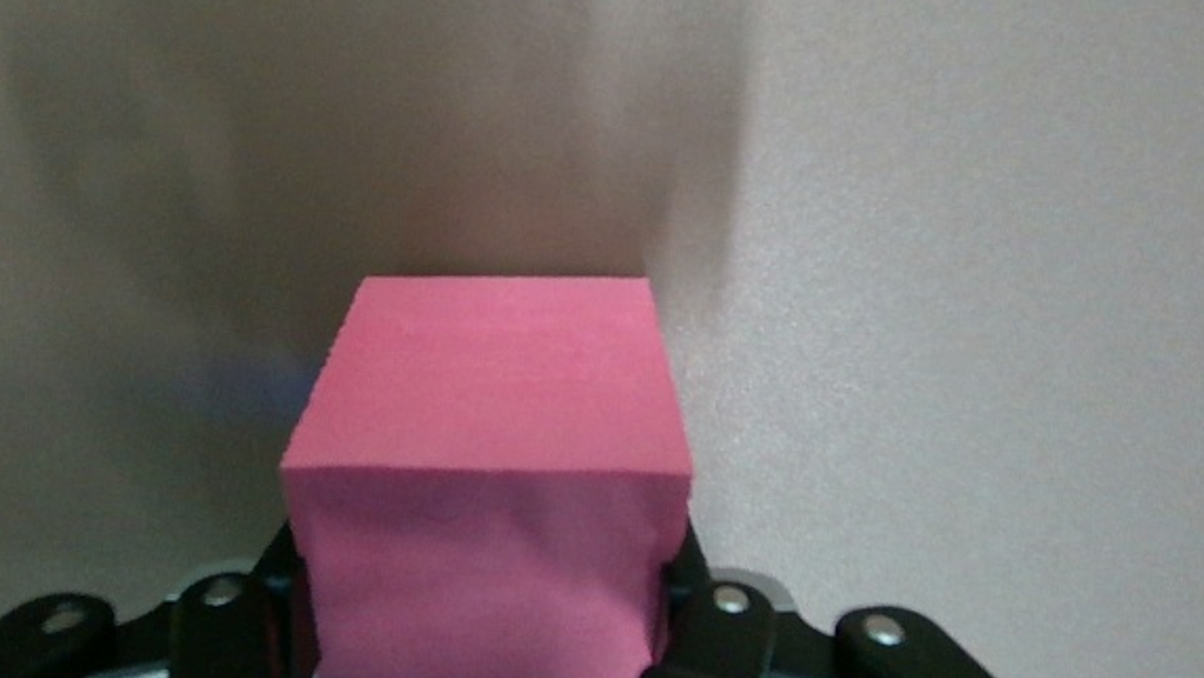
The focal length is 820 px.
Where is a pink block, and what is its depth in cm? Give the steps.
Position in the image: (487, 464)
Edge pixels: (289, 507), (687, 507)
Span in pixels = 687 - 289 = 398 px
Real span ≈ 5.7 cm
Depth = focal length × real span / span in pixels = 820 × 5.7 / 398 = 11.7 cm
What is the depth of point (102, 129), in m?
0.167
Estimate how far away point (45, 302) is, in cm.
18.2
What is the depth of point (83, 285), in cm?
17.9
